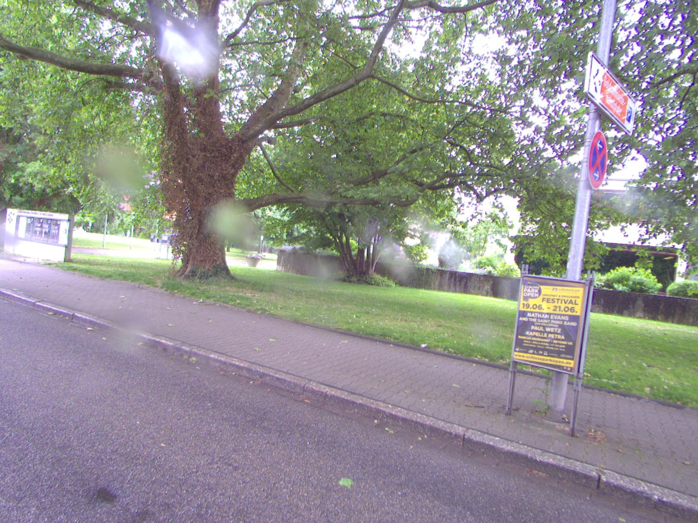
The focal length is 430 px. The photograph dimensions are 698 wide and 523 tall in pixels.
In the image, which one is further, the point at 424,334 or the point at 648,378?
the point at 424,334

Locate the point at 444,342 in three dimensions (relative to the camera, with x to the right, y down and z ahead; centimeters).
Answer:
(175, 144, 789)

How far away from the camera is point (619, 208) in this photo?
1227cm

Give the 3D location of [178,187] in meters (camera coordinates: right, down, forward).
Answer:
(-4.71, -1.96, 11.82)

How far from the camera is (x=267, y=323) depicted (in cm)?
872

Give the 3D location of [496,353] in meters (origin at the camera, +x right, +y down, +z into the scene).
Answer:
(2.55, 1.54, 7.46)

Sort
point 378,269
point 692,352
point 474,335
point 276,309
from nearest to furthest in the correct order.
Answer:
point 474,335 < point 276,309 < point 692,352 < point 378,269

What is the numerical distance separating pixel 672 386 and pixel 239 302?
8408 mm

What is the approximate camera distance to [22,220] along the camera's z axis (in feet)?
58.4

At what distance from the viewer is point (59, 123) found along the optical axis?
14290 mm

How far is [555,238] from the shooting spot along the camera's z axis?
16261mm

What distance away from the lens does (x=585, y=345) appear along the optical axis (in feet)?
14.0

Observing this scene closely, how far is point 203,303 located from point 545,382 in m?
7.61

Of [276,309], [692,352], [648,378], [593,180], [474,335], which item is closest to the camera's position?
[593,180]

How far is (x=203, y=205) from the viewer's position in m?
13.0

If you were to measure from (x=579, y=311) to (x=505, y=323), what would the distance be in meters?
8.49

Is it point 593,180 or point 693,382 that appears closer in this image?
point 593,180

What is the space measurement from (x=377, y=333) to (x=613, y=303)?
64.4ft

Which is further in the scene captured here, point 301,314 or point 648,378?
point 301,314

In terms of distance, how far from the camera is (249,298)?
10762 millimetres

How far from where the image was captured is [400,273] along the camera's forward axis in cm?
2712

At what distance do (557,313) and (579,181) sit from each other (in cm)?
143

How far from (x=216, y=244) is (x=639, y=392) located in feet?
37.0
